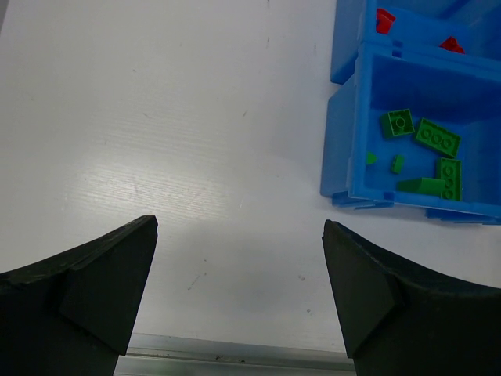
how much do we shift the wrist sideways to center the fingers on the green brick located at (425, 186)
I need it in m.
right: 0.210
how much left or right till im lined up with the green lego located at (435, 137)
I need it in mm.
right: 254
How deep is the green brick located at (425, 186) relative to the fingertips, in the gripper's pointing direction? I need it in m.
0.152
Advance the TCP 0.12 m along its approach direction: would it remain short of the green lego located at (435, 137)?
Yes.
